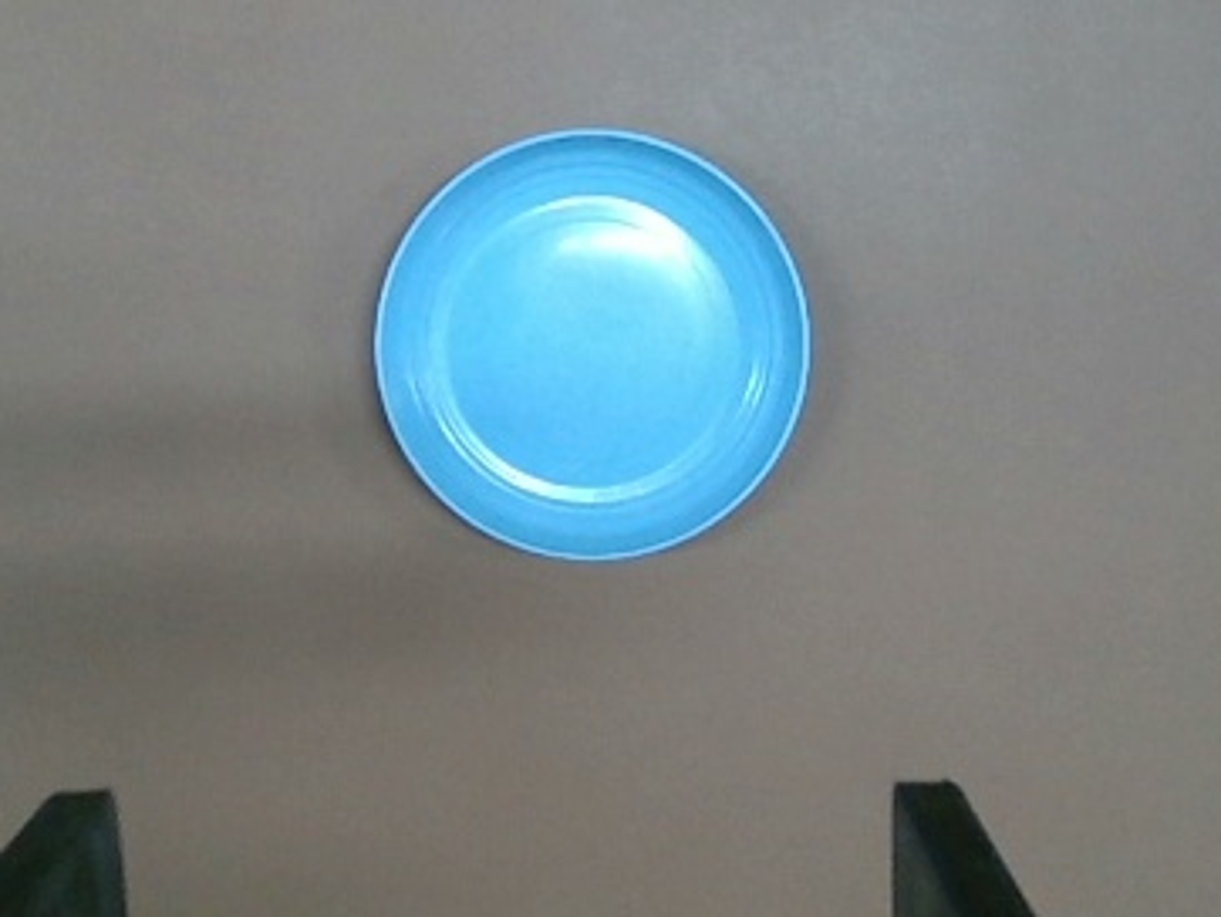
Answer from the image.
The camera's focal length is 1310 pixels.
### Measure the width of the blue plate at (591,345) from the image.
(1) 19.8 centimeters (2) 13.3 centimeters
(1) 19.8 centimeters

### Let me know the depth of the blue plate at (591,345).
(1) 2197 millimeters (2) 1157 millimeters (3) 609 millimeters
(3) 609 millimeters

